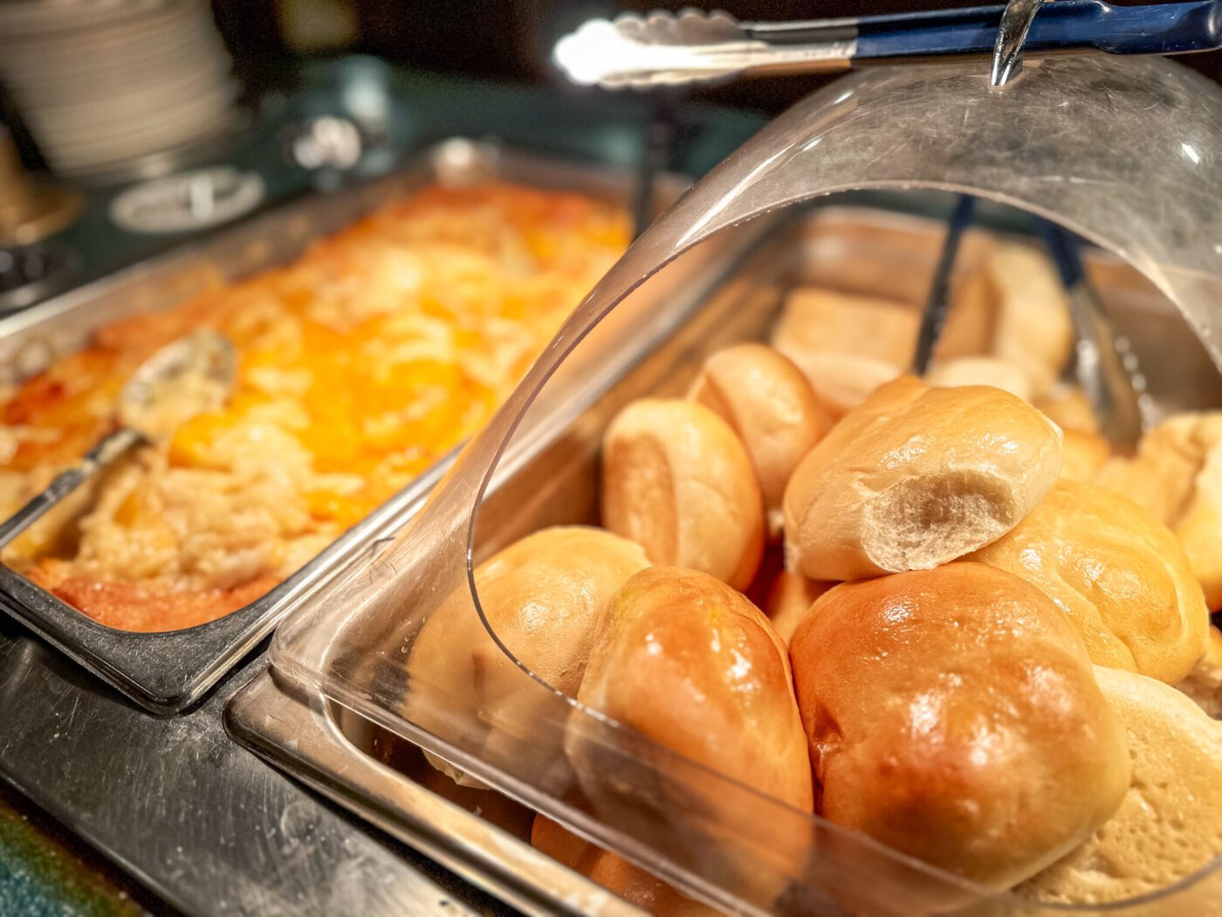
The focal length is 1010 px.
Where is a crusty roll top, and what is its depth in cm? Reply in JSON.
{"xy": [916, 479], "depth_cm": 26.4}
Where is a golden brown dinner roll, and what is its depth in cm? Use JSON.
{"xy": [704, 719], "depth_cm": 22.6}
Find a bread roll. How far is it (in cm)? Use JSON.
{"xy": [958, 721], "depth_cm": 21.8}
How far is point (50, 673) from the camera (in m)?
0.313
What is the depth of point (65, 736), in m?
0.292
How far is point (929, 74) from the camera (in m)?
0.281
